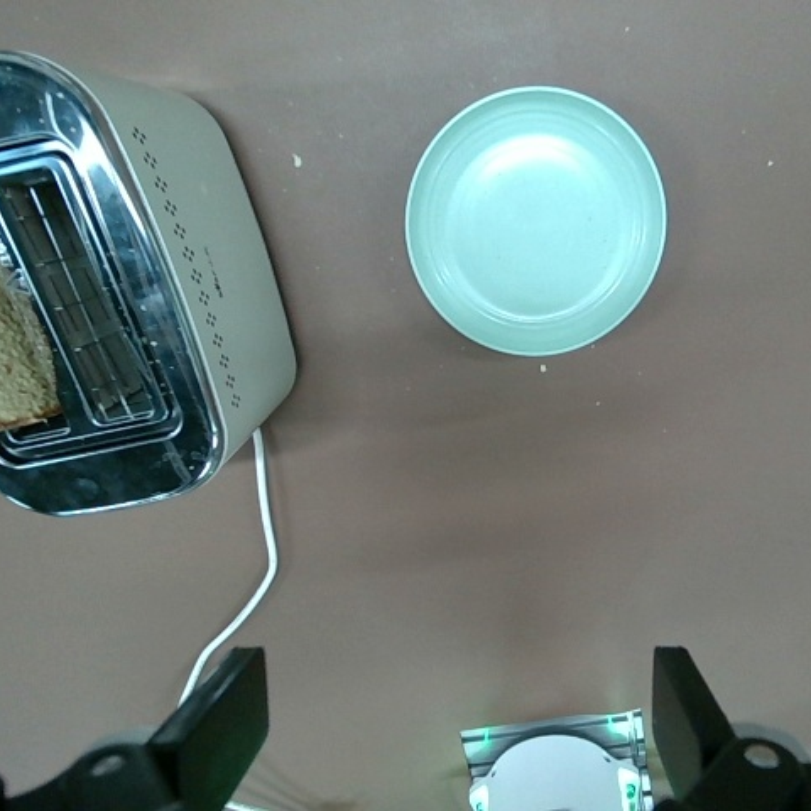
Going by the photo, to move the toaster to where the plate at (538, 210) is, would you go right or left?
right
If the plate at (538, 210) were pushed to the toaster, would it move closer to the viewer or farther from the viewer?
closer
